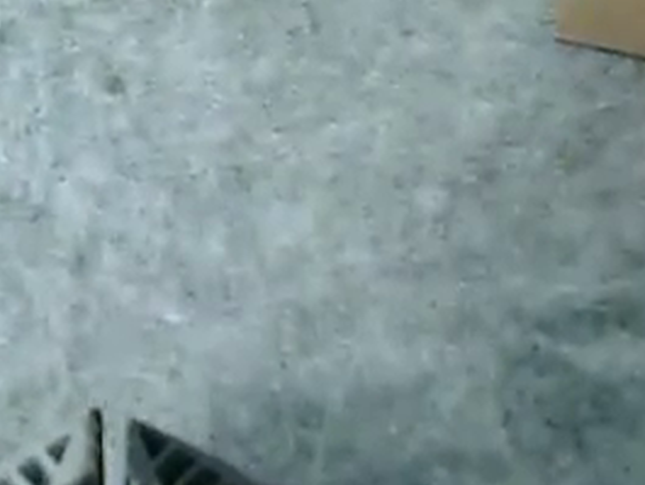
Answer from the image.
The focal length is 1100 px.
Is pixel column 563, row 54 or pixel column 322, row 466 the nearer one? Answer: Pixel column 322, row 466.
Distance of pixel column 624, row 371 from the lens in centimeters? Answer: About 16.0 centimetres.
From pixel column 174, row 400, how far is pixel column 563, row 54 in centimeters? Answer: About 8.4 centimetres.
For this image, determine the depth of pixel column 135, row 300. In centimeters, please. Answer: About 16.2 centimetres.
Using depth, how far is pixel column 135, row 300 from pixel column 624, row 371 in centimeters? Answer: About 7.1 centimetres.
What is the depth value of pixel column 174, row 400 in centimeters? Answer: About 15.6 centimetres.
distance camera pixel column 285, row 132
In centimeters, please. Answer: About 17.6 centimetres.
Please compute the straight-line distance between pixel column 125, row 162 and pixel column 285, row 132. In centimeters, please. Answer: About 2.6 centimetres.
